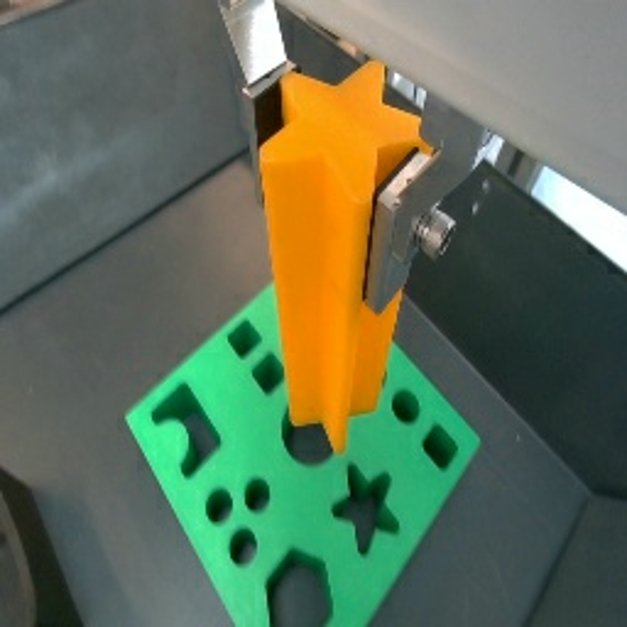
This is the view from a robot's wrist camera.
The distance from the camera to the surface at column 167, row 469 is 32 cm.
From the lens, the surface at column 86, row 366 is about 42 cm away.
The distance separating the surface at column 211, row 106 and the surface at column 86, row 366 is roughly 31 cm.
Measured from the camera, the surface at column 336, row 542 is 31 cm away.
Comparing the surface at column 40, row 150 with the surface at column 576, row 449, the object at greater depth is the surface at column 40, row 150.
Between the surface at column 576, row 449 and the surface at column 40, row 150, the distance is 63 cm.
The surface at column 172, row 265 is at a depth of 48 cm.
